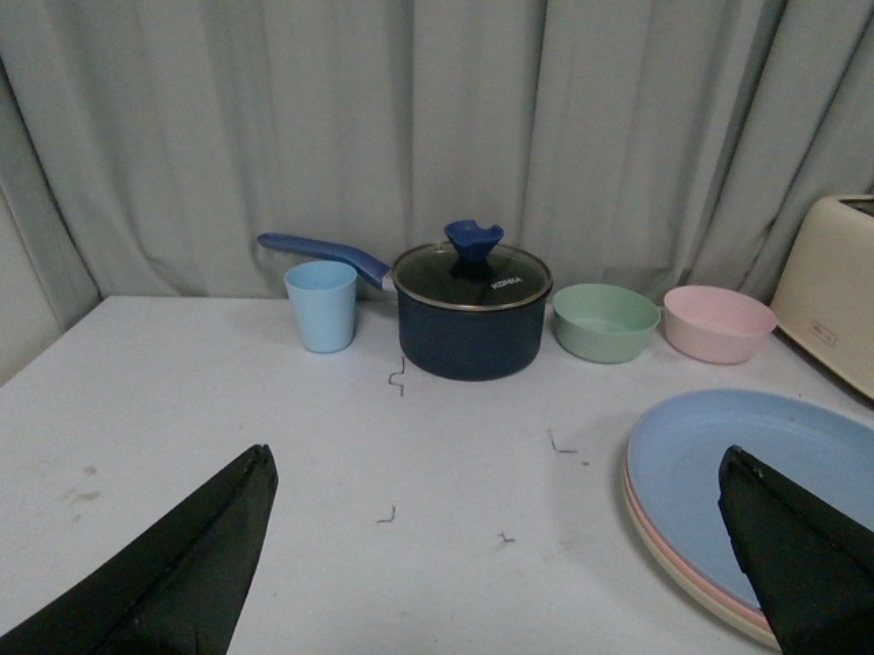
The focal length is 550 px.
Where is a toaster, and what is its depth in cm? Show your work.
Location: (824, 296)
Opposite edges: (822, 198), (822, 363)
Size in the image = 363 - 198 = 165 px
Real size ≈ 18.7 cm
Distance from the camera = focal length * real size / size in the image = 550 * 18.7 / 165 = 62.3 cm
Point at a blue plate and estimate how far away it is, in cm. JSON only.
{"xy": [821, 449], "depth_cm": 46.5}
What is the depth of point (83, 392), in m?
0.56
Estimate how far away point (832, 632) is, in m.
0.08
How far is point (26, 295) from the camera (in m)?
0.61
